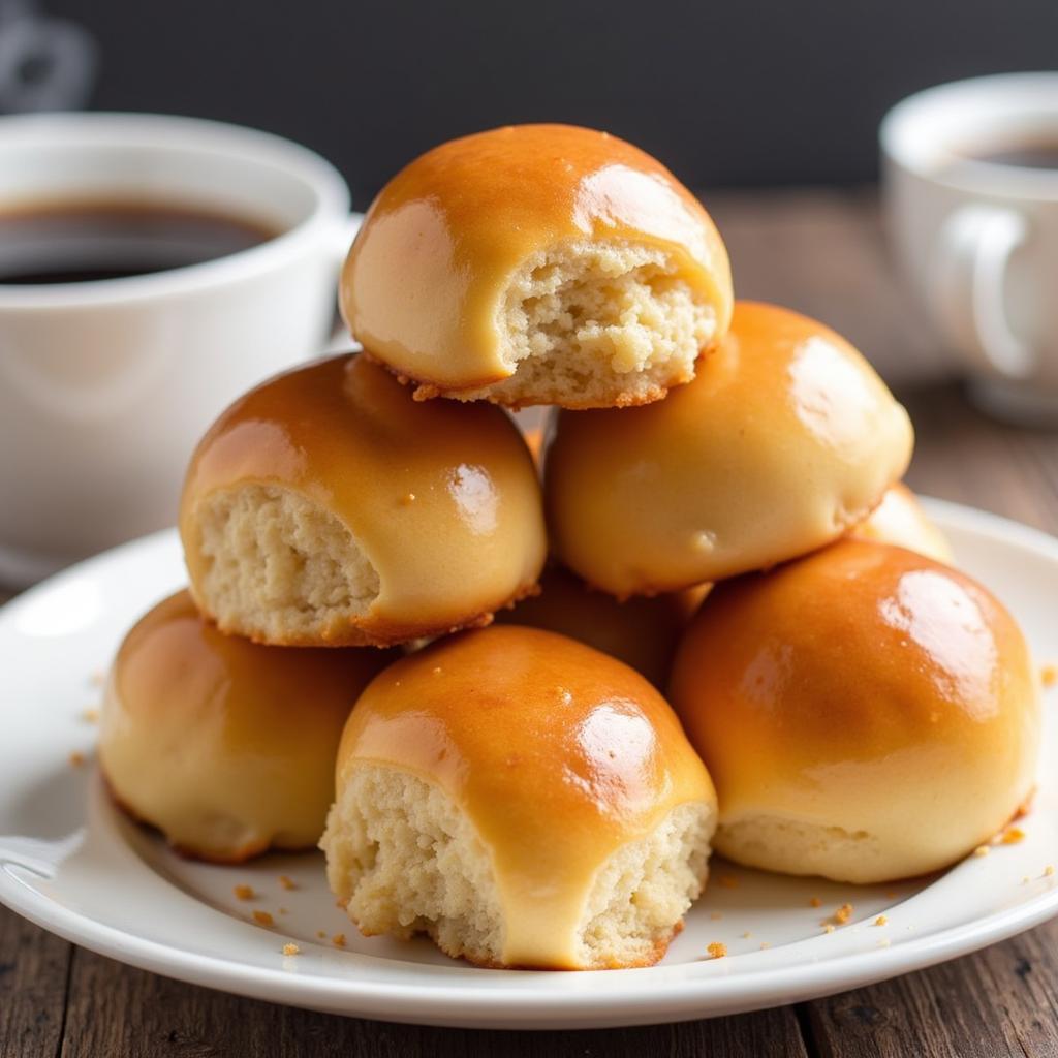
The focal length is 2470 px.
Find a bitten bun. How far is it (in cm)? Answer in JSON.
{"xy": [518, 806], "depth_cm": 39.4}
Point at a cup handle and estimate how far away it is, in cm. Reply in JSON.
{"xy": [982, 288], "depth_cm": 65.5}
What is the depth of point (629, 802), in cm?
40.1
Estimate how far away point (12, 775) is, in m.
0.46
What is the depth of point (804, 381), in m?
0.44
